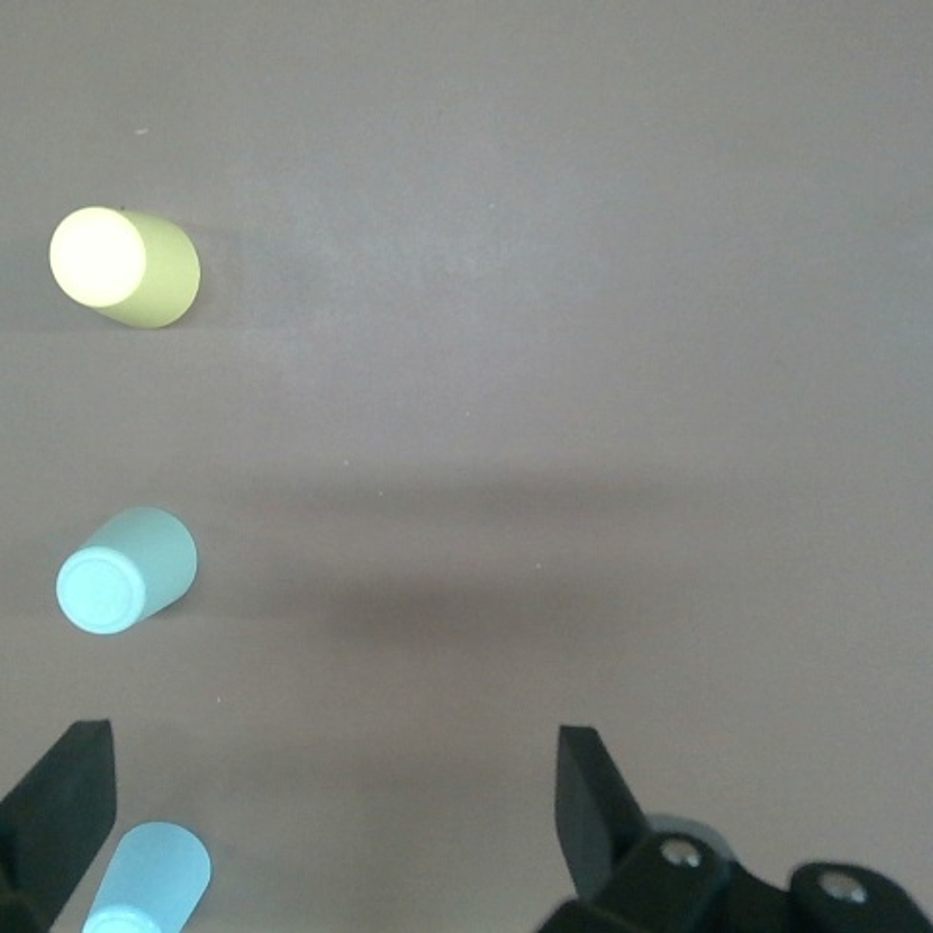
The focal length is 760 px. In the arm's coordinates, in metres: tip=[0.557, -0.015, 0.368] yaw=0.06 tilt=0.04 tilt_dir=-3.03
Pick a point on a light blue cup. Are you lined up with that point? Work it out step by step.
Light blue cup: pixel (137, 564)
Spot straight below the gripper: (394, 492)
Error right in the image ~ -0.157 m
Error up in the image ~ -0.034 m
Image right, in the arm's axes = (cos(yaw), sin(yaw)) = (cos(0.06), sin(0.06)) = (0.998, 0.060)
Image up, in the arm's axes = (-sin(yaw), cos(yaw)) = (-0.060, 0.998)
Move = error right * image right + error up * image up = -0.157 * (0.998, 0.060) + (-0.034) * (-0.060, 0.998) = (-0.155, -0.043) m
Goal = tip + move = (0.557, -0.015) + (-0.155, -0.043) = (0.402, -0.058) m
Distance to move = sqrt((-0.155)**2 + (-0.043)**2) = 0.161 m
Lined up (within 0.02 m)? 0.161 >= 0.02, so no
